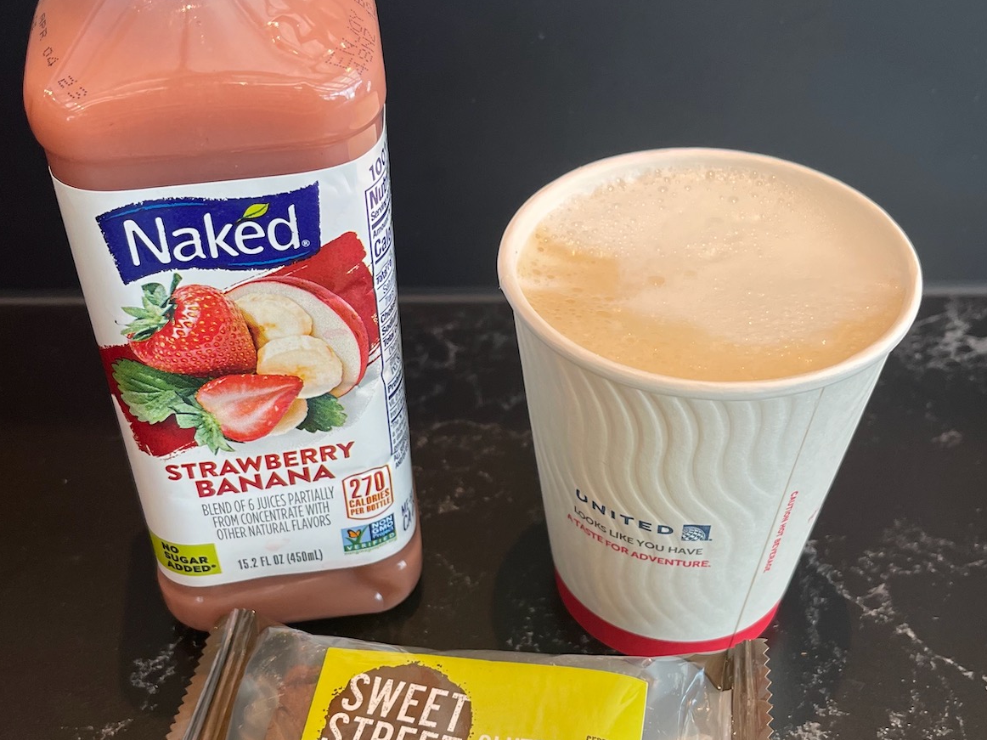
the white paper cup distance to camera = 12.4 inches
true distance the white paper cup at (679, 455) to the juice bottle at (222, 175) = 4.1 inches
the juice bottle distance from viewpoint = 12.1 inches
